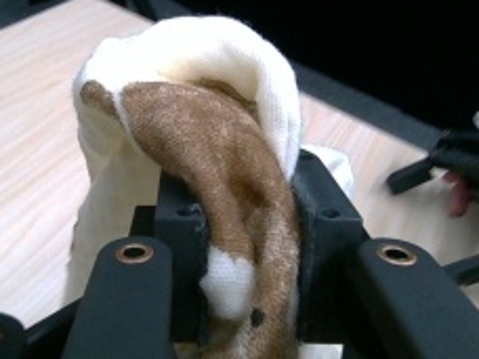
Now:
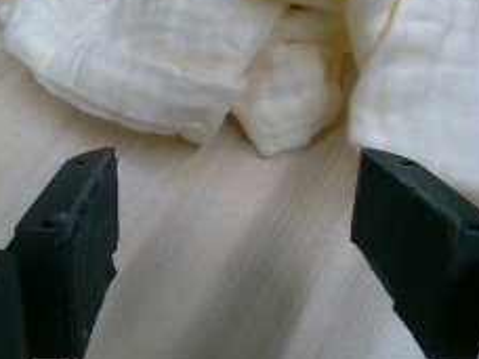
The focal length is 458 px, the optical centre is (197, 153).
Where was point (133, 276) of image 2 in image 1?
out of view
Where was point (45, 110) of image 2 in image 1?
out of view
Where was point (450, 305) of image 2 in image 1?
on the gripper
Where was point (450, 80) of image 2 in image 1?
out of view
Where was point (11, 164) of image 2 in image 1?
out of view
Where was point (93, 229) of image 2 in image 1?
on the gripper
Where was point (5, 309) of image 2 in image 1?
on the gripper
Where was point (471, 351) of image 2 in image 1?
on the gripper
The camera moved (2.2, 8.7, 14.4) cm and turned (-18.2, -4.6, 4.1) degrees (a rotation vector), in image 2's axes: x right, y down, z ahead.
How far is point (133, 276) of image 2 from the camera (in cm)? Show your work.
In image 1: out of view, so can't triangulate
Depth by eye ~ 12.1 cm
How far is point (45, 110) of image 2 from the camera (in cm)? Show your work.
In image 1: out of view, so can't triangulate
Depth by eye ~ 14.3 cm
